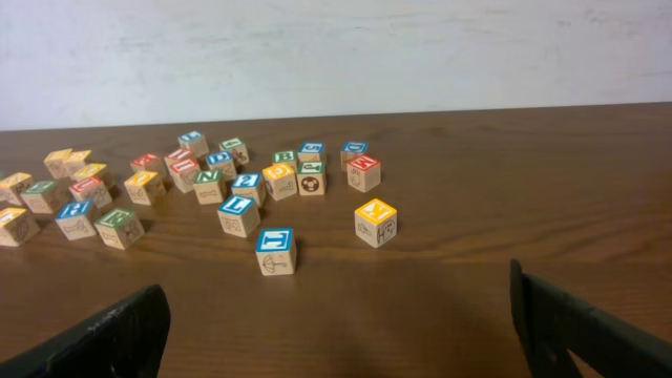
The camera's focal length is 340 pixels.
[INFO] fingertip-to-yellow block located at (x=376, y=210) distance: 240 mm.
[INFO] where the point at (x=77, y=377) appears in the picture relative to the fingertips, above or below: Below.
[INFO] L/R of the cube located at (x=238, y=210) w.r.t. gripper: Left.
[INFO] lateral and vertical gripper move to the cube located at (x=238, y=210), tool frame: 97 mm to the left, then 94 mm down.
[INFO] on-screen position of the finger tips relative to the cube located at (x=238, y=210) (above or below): Below.
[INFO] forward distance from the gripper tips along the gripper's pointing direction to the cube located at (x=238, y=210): 233 mm.
